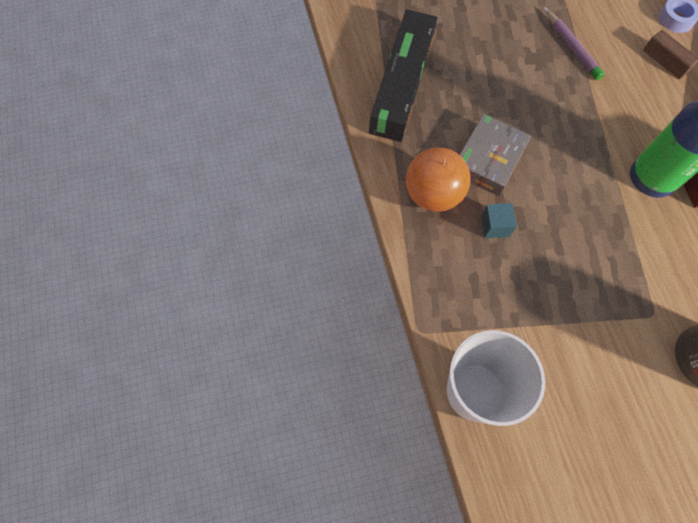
Tell me how far it is between the block at pixel column 670, row 54 and the box at pixel column 493, row 153. Roughly is fine. about 31 cm
To pick up the box at pixel column 493, row 153, how wide is it across? Roughly is fine. about 7 cm
How far is the box at pixel column 493, row 153 from me, looking through this camera? Roughly is fine. about 71 cm
